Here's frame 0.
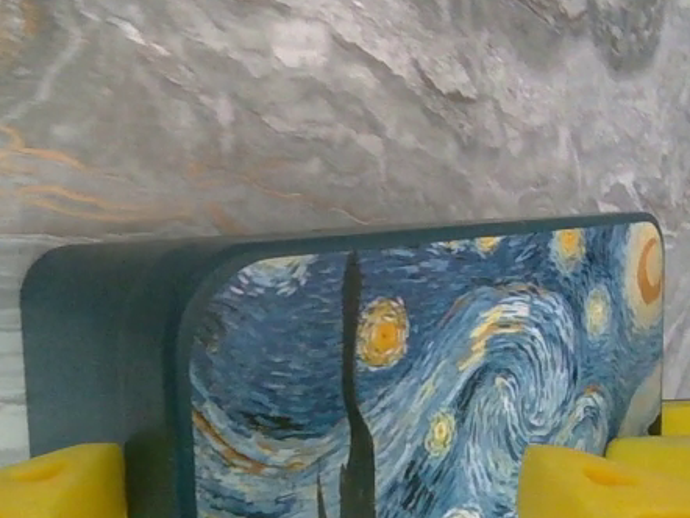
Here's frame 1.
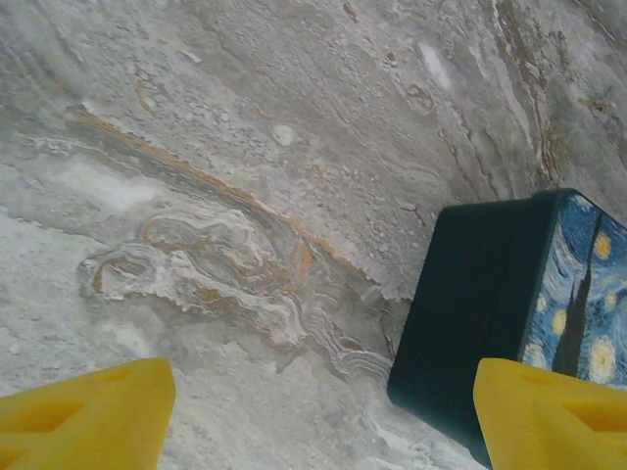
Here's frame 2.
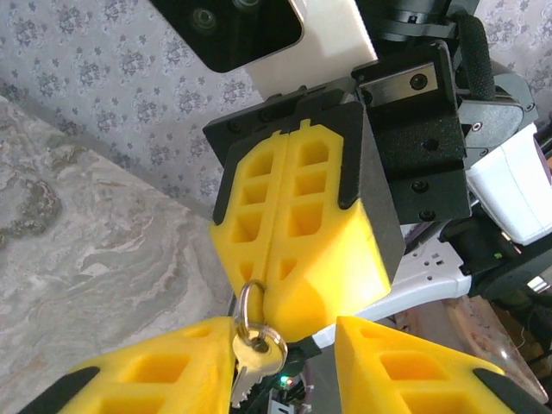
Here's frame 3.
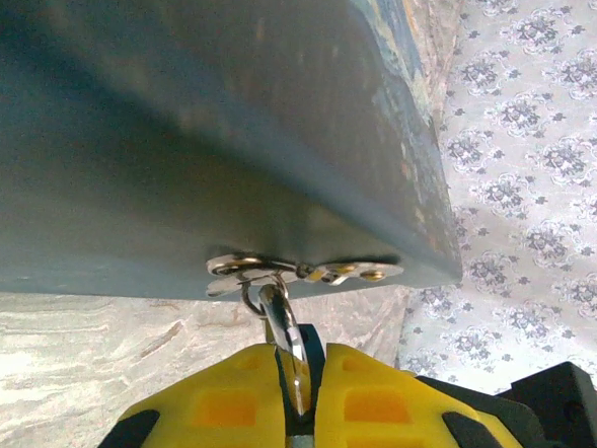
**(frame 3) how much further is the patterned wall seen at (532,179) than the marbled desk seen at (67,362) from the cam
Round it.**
By about 42 centimetres.

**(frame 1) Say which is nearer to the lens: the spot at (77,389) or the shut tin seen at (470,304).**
The closer one is the spot at (77,389).

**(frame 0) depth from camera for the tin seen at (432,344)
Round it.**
Depth: 12 centimetres.

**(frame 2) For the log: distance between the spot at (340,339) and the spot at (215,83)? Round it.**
Around 59 centimetres.

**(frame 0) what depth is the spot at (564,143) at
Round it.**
31 centimetres.

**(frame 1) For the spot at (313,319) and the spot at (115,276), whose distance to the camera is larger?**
I think the spot at (313,319).

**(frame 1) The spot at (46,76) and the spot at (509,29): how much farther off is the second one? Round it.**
Close to 12 centimetres.

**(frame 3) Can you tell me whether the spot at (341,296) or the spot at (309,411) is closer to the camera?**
The spot at (309,411) is closest.

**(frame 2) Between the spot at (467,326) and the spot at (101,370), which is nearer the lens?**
the spot at (101,370)

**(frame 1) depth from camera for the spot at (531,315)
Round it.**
Roughly 16 centimetres from the viewpoint.

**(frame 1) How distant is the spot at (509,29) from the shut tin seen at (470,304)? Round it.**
I get 21 centimetres.

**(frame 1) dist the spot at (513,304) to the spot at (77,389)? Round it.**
My estimate is 16 centimetres.

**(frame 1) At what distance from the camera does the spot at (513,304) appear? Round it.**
The camera is 17 centimetres from the spot at (513,304).

